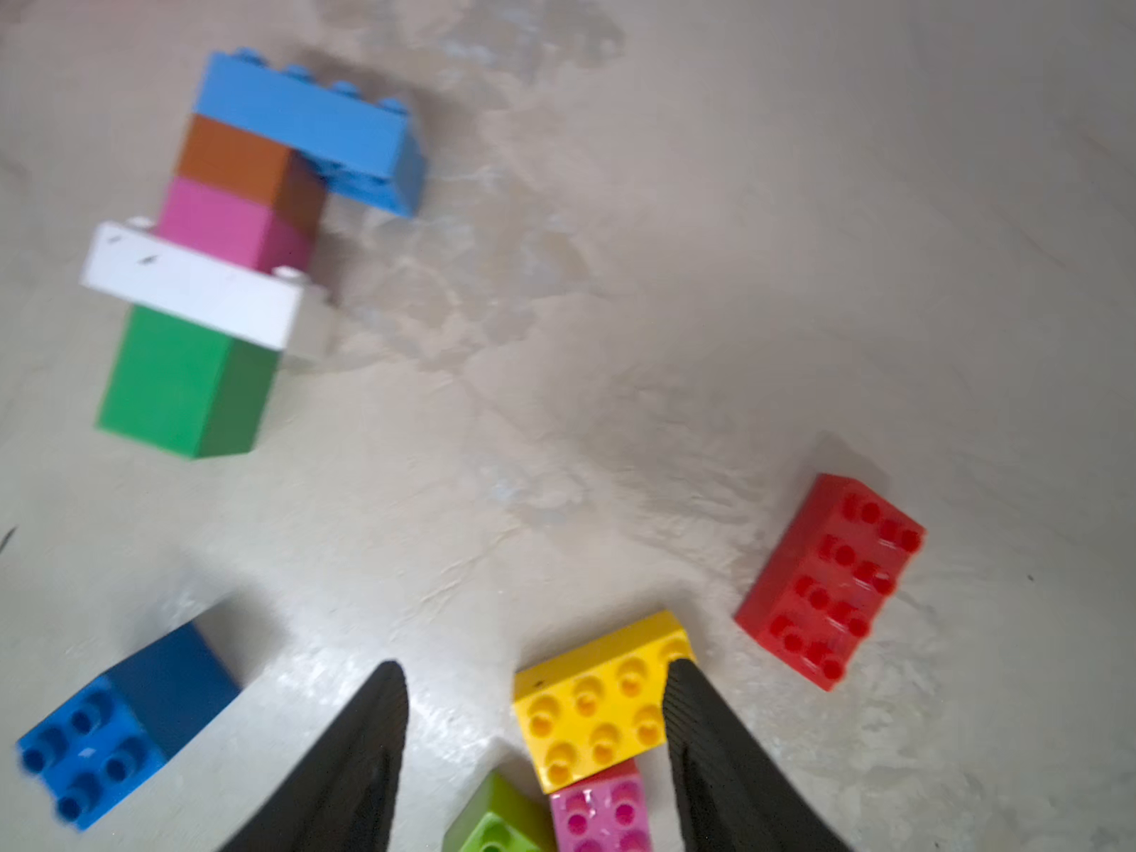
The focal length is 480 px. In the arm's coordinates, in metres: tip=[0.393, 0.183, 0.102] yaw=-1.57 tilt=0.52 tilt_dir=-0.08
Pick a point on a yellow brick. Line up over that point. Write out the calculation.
Yellow brick: pixel (588, 707)
Where the gripper would land: (526, 577)
Gap right in the image ~ 0.020 m
Gap up in the image ~ -0.036 m
Image right, in the arm's axes = (cos(yaw), sin(yaw)) = (cos(-1.57), sin(-1.57)) = (0.001, -1.000)
Image up, in the arm's axes = (-sin(yaw), cos(yaw)) = (1.000, 0.001)
Move = gap right * image right + gap up * image up = 0.020 * (0.001, -1.000) + (-0.036) * (1.000, 0.001) = (-0.036, -0.020) m
Goal = tip + move = (0.393, 0.183) + (-0.036, -0.020) = (0.357, 0.163) m
Distance to move = sqrt((-0.036)**2 + (-0.020)**2) = 0.041 m
Lined up to begin with (within 0.02 m)? 0.041 >= 0.02, so no
